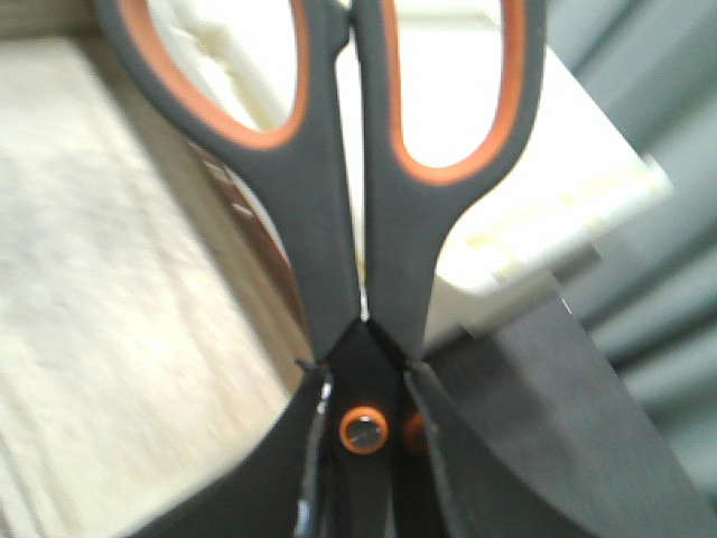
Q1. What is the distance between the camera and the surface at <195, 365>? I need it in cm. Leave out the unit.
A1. 31.2

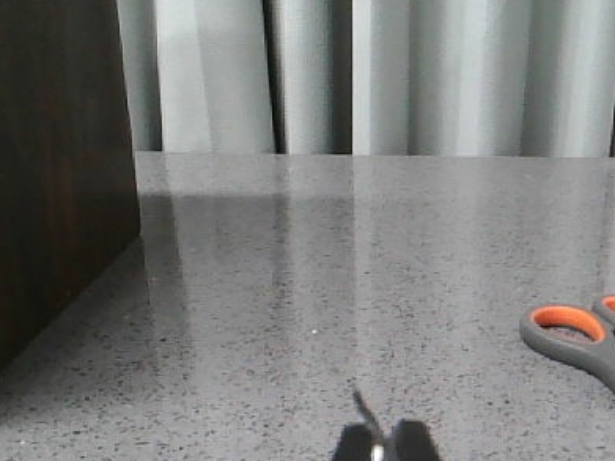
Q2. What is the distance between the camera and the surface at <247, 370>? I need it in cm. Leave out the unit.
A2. 35.1

